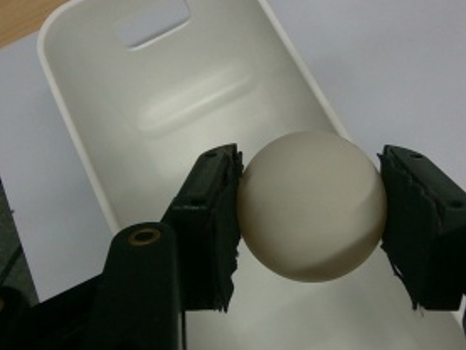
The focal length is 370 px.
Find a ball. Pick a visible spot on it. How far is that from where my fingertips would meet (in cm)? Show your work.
Where the fingertips would meet: at (307, 187), depth ≈ 11.4 cm
Ball: at (310, 207), depth ≈ 8.8 cm
Forward = object depth - fingertip depth = 8.8 - 11.4 = -2.6 cm
Right of the fingertips ≈ -0.1 cm
Down from the fingertips ≈ 0.3 cm
Straight-line distance = sqrt(forward^2 + right^2 + down^2) = sqrt((-2.6)^2 + (-0.1)^2 + 0.3^2) = 2.6 cm
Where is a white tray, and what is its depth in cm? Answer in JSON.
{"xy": [86, 88], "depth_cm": 18.8}
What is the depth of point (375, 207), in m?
0.091
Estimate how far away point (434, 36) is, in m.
0.249
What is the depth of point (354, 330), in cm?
20.5
